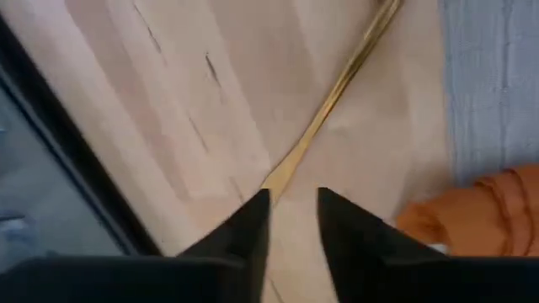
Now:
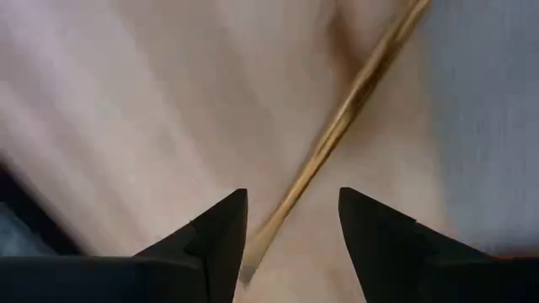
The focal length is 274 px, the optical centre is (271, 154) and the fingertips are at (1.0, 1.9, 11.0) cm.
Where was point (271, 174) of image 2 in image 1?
[301, 101]
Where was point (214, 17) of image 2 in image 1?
out of view
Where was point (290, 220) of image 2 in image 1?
[315, 142]
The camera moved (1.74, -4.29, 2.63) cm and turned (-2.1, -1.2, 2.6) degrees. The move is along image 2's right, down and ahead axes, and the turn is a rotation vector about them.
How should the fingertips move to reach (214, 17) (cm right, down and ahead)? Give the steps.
Match in image 1: out of view, so can't triangulate
Estimated depth ≈ 10.1 cm
Right of the camera = (x - centre x) × depth / focal length = (214 - 271) × 10.1 / 274 = -2.1 cm
Down from the camera = (y - centre y) × depth / focal length = (17 - 154) × 10.1 / 274 = -5.0 cm
Offset = (right, down, depth) - fingertips = (-2.1, -5.0, 10.1) - (1.0, 1.9, 11.0) = (-3.1, -6.9, -0.9) cm
Would closing now pinch that exact spot? no
